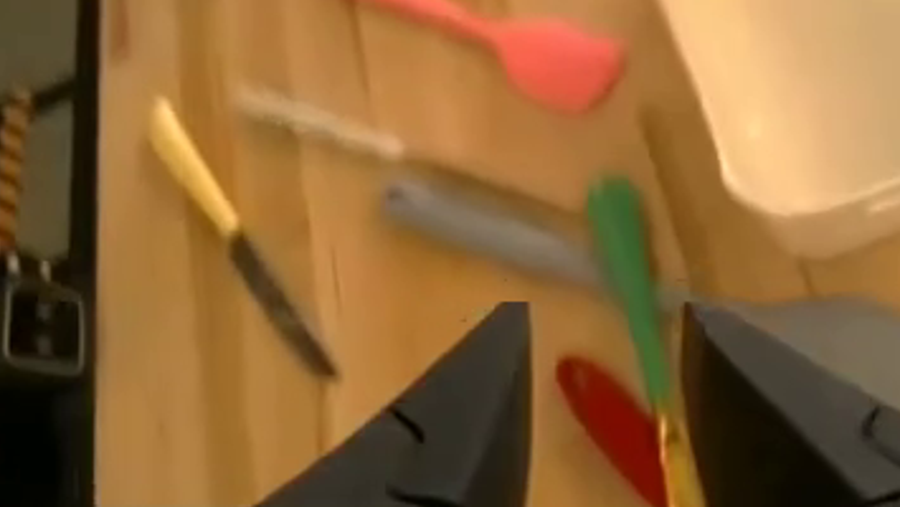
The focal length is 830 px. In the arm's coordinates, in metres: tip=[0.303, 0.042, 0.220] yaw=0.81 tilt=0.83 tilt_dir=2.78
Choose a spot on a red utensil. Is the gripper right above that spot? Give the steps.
Red utensil: pixel (619, 434)
Going straight down, the gripper lands at: (815, 472)
Offset right in the picture ≈ -0.073 m
Offset up in the picture ≈ 0.016 m
Picture right, in the arm's axes = (cos(yaw), sin(yaw)) = (cos(0.81), sin(0.81)) = (0.689, 0.724)
Picture up, in the arm's axes = (-sin(yaw), cos(yaw)) = (-0.724, 0.689)
Move = offset right * picture right + offset up * picture up = -0.073 * (0.689, 0.724) + 0.016 * (-0.724, 0.689) = (-0.062, -0.042) m
Goal = tip + move = (0.303, 0.042) + (-0.062, -0.042) = (0.241, 0.000) m
Length of the move = sqrt((-0.062)^2 + (-0.042)^2) = 0.075 m
Lined up (within 0.02 m)? 0.075 >= 0.02, so no
